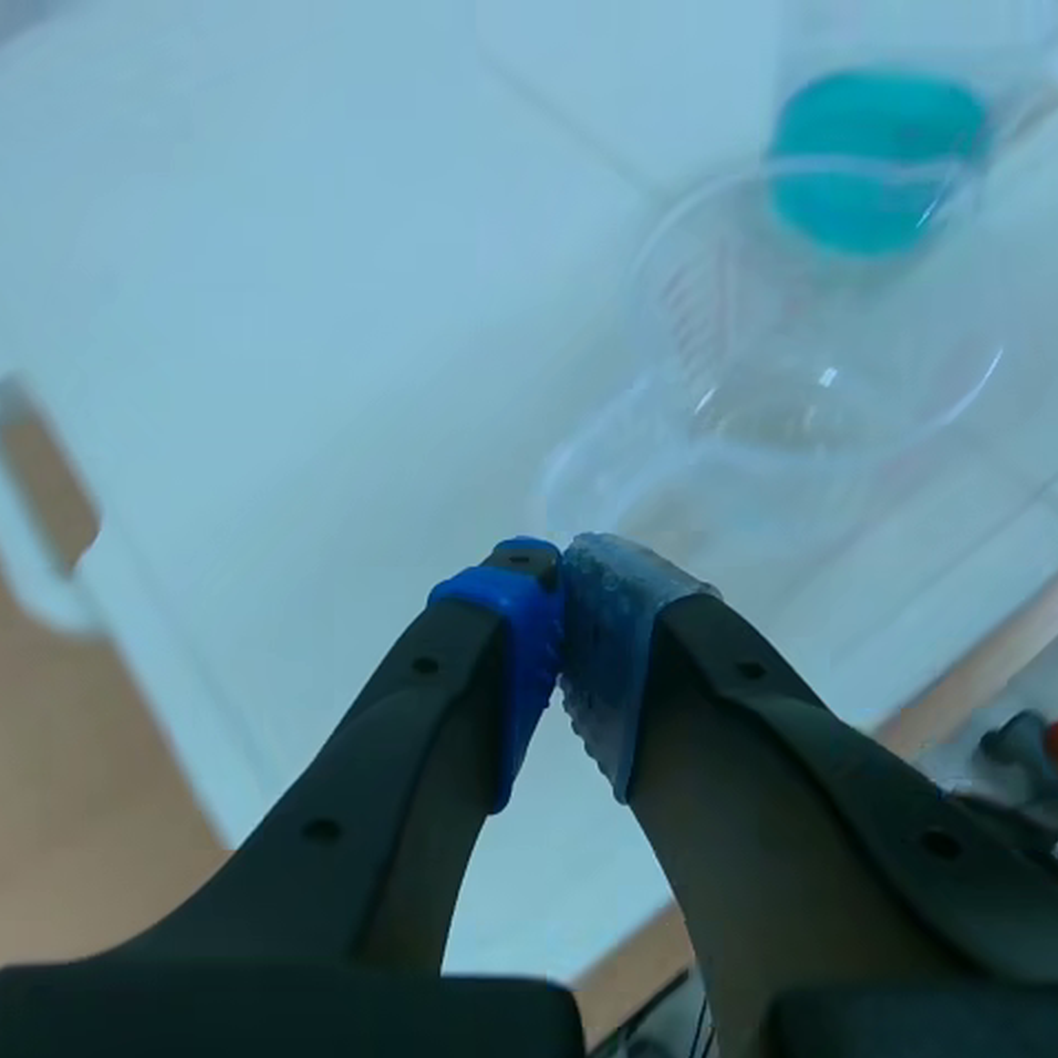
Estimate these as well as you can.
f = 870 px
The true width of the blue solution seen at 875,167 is 68 millimeters.
